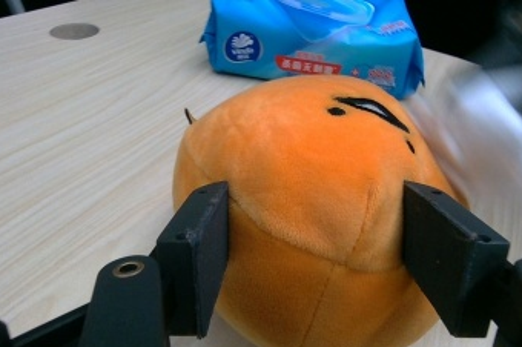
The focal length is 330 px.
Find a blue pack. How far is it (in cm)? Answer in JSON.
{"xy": [272, 39], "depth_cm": 29.8}
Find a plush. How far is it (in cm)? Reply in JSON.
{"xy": [310, 142], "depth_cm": 9.3}
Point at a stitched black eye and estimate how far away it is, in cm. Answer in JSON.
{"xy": [336, 111], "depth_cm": 10.2}
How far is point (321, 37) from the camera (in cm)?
29.3
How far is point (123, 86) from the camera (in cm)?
29.8
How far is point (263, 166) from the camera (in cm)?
9.3
